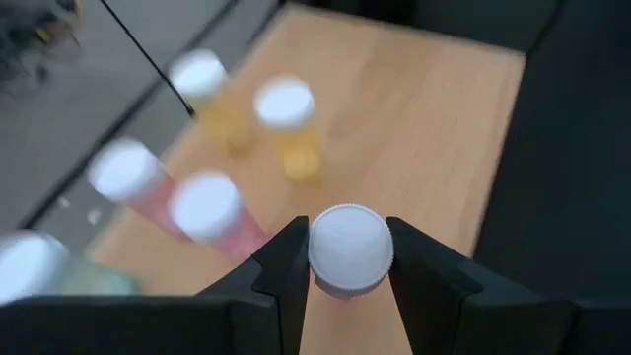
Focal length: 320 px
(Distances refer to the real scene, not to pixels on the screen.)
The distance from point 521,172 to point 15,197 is 169.3cm.
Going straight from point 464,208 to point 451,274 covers 12.4cm.
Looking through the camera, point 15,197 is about 125.2cm away.
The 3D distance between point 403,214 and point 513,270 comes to 8.5cm.
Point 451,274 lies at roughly 6.7cm from the camera.
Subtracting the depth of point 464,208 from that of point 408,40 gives 6.9cm.
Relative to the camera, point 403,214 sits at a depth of 18.0cm.
